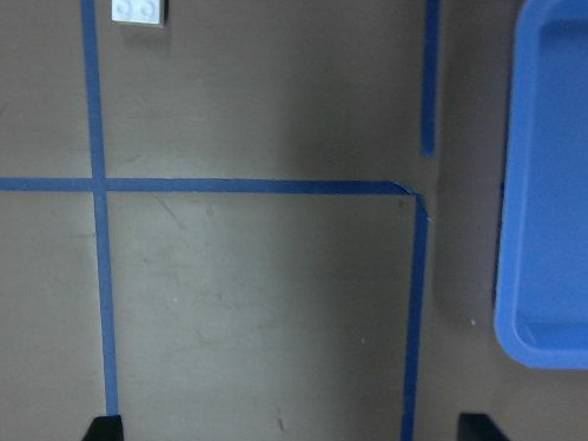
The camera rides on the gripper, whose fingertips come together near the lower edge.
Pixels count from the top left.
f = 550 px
<question>Relative to my fingertips, how far to the side is the blue tray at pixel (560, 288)?
Options: right 22.2 cm | left 22.2 cm</question>
<answer>right 22.2 cm</answer>
<question>depth of the blue tray
Options: 41.6 cm | 7.5 cm | 13.3 cm | 23.5 cm</question>
<answer>41.6 cm</answer>
